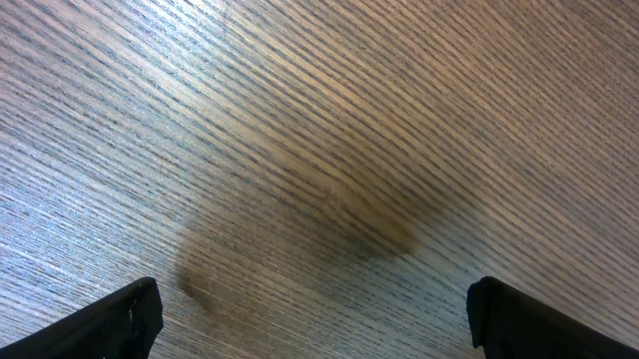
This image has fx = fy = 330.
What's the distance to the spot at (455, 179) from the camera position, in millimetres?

Roughly 114 millimetres from the viewpoint.

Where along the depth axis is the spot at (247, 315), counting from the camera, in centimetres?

The depth is 11.3 centimetres.

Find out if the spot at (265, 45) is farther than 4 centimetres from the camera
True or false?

true

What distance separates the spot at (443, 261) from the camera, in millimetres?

Close to 118 millimetres.

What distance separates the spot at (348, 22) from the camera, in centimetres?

Around 10.3 centimetres.

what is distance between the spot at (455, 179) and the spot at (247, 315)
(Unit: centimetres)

Approximately 8.8 centimetres.

